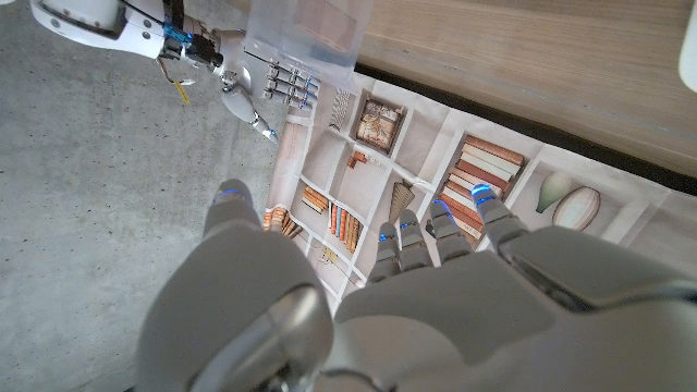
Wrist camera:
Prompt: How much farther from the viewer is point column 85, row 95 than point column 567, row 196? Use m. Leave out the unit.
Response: 0.112

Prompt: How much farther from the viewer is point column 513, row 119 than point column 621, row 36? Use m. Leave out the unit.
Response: 0.386

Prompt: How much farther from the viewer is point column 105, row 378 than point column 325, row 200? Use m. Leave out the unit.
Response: 0.141

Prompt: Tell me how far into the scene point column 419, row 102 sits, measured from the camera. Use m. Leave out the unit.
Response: 0.646

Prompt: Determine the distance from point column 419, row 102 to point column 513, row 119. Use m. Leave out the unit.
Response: 0.221

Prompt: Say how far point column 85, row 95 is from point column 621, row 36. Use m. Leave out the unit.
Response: 0.971

